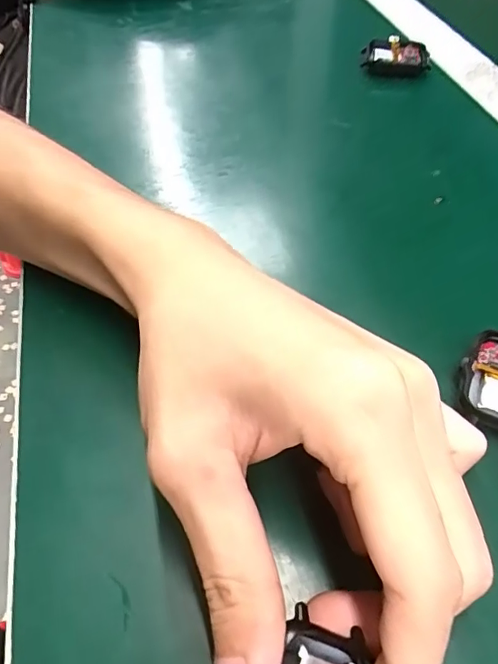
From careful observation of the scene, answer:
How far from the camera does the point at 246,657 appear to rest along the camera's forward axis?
0.12m

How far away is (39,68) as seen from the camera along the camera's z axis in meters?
0.36

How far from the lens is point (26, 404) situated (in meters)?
0.20

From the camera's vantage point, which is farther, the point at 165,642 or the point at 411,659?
the point at 165,642

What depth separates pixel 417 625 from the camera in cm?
11.5

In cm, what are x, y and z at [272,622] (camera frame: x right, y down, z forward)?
(0.6, 7.0, 11.8)

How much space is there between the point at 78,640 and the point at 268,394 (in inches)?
3.90

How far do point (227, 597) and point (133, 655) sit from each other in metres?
0.05

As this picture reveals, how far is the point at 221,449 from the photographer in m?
0.14

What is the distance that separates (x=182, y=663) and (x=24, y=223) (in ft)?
0.56

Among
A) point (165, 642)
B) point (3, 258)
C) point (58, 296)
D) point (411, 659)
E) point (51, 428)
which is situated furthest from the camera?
point (3, 258)

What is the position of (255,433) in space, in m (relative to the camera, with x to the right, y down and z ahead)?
(0.002, 0.028, 0.137)

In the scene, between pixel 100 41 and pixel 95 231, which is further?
pixel 100 41

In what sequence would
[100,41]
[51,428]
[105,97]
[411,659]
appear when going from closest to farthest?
[411,659]
[51,428]
[105,97]
[100,41]

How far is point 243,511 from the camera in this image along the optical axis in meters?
0.13

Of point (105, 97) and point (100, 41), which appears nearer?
point (105, 97)

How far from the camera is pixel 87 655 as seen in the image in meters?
0.15

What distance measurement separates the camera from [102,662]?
0.480ft

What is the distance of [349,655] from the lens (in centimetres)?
13.5

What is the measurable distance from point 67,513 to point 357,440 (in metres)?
0.12

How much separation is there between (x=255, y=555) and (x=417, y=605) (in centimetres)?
4.0

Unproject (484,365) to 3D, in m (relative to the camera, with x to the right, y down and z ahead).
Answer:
(0.095, 0.013, 0.197)
